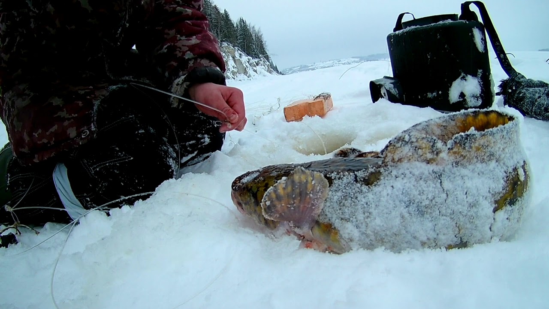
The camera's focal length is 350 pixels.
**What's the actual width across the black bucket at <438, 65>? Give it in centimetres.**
35.4 cm

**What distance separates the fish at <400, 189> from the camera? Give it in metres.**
0.467 m

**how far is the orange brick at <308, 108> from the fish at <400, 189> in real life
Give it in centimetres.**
72.1 cm

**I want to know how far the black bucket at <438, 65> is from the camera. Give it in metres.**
1.030 m

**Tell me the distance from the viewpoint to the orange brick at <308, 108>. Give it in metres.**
1.157 m

